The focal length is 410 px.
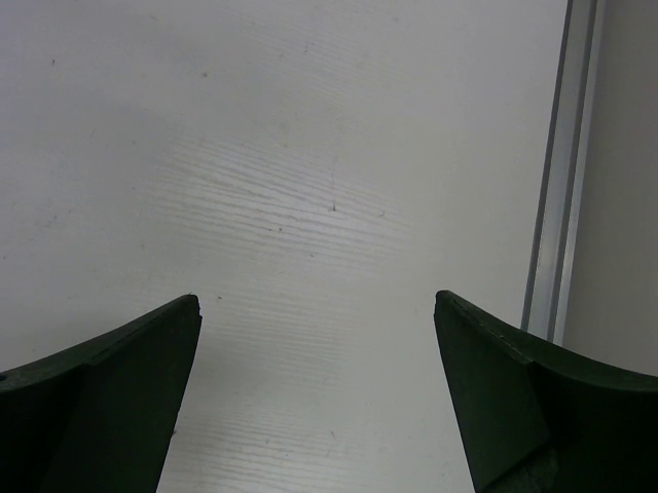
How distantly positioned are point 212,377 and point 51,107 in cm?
19.1

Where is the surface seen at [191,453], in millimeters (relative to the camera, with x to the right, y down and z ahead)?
(-87, 128, 252)

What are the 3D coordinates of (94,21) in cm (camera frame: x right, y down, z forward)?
(-14.7, -14.2, 24.9)

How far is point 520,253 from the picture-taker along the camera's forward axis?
13.30 inches

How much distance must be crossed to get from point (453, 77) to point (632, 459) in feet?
1.065

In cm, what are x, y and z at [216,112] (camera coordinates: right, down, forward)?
(-7.6, -9.1, 26.8)

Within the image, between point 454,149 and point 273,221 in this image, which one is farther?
point 454,149

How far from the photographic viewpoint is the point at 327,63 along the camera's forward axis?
11.58 inches

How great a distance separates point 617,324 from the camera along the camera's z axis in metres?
0.347

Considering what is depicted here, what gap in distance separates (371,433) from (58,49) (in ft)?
1.054

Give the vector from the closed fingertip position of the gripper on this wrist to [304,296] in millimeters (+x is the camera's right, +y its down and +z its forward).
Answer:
(-13, 13, 131)

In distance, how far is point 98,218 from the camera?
0.244 meters

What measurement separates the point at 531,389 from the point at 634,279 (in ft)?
1.128

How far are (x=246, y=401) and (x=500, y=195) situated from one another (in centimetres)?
25.2

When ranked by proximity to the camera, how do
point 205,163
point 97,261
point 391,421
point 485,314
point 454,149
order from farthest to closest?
point 454,149 > point 391,421 > point 205,163 > point 97,261 > point 485,314

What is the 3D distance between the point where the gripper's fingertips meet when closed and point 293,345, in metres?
0.136

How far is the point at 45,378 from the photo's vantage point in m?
0.075

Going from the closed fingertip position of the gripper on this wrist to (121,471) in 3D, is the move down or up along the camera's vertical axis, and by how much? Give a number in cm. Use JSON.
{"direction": "down", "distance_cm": 3.2}

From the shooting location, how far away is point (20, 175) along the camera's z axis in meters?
0.233

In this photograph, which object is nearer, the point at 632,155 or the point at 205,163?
the point at 205,163

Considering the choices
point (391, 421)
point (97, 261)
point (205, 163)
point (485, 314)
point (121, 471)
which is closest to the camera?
point (121, 471)

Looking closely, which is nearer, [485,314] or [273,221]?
[485,314]

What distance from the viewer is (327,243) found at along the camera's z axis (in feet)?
0.940

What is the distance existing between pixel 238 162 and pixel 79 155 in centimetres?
9.4

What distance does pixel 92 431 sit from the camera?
82 mm

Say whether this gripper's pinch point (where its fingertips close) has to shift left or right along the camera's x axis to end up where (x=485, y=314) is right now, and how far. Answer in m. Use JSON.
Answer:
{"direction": "right", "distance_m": 0.050}

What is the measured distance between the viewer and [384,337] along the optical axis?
0.970ft
